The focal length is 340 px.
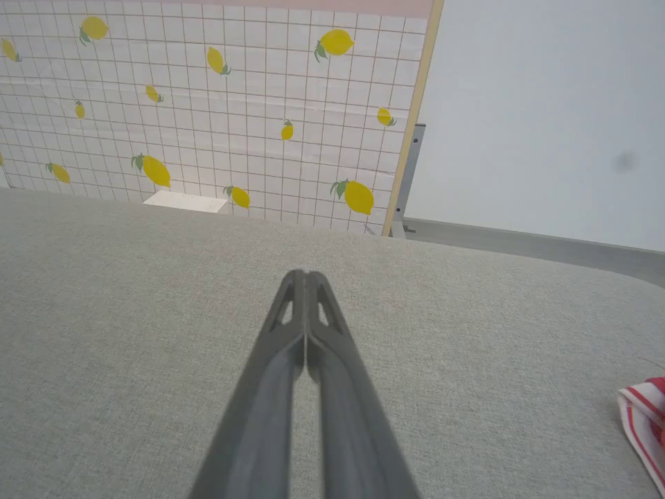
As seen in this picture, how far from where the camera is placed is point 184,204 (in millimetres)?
935

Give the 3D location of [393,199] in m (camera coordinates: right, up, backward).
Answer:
(0.161, 0.133, -0.943)

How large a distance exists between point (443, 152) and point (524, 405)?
0.904 m

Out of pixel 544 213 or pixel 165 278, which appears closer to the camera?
pixel 165 278

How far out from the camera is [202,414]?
8.39 inches

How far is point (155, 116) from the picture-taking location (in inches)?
34.18

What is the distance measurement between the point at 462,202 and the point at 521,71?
1.239 feet

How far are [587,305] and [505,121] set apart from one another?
76.2 cm

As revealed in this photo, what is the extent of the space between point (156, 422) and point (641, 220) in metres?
1.382

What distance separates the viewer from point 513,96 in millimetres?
955

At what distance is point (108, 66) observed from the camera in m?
0.807

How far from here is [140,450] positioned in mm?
190

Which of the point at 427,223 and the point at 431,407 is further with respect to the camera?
the point at 427,223

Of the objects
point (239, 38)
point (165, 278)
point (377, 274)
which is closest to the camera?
point (165, 278)

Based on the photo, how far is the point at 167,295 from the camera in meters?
0.295

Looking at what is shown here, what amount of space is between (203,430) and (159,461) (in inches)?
1.13

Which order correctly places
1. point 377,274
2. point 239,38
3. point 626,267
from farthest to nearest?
point 626,267
point 239,38
point 377,274

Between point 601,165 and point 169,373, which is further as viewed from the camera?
point 601,165

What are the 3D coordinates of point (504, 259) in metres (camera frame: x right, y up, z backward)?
(0.213, -0.012, -0.453)

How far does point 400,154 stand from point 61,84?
93.3cm

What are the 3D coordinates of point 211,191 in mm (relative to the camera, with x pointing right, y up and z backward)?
(-354, 171, -974)

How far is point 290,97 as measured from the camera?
32.39 inches

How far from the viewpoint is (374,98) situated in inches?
32.01
